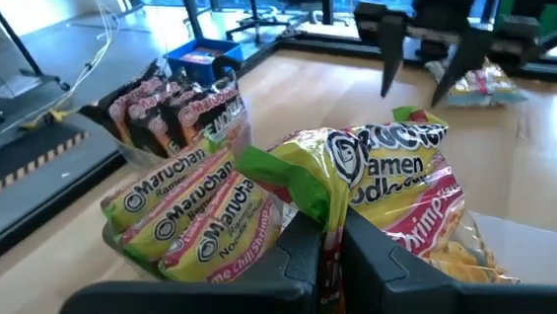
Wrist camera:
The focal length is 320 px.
distance from camera to the packet at pixel (x=389, y=193) ... 12 centimeters.
pixel (x=484, y=37) z-depth ... 31 centimeters.
nearer the camera, pixel (x=153, y=21) or pixel (x=34, y=271) ... Pixel (x=34, y=271).
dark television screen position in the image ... Not visible.
